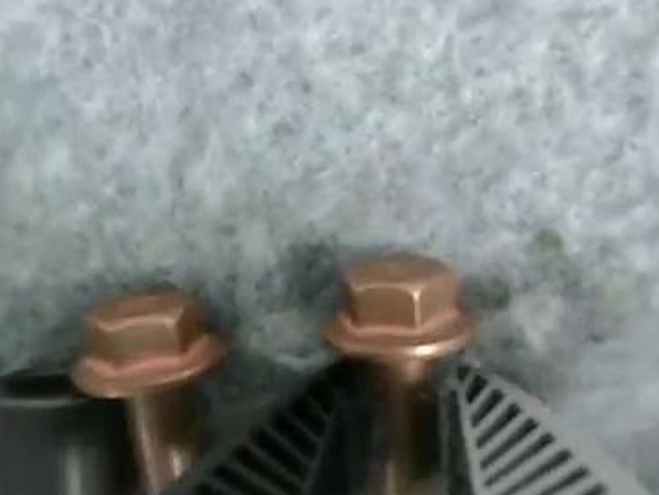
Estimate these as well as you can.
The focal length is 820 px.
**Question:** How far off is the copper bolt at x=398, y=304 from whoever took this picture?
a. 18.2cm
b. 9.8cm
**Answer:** b

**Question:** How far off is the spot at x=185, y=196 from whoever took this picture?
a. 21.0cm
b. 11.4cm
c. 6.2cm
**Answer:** b

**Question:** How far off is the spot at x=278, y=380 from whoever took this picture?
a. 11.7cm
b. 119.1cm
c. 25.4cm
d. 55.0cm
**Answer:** a

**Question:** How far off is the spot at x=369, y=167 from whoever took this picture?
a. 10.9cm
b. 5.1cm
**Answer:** a

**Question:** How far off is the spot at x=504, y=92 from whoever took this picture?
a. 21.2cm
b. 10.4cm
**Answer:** b

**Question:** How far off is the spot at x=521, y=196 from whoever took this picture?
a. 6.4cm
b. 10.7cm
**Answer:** b

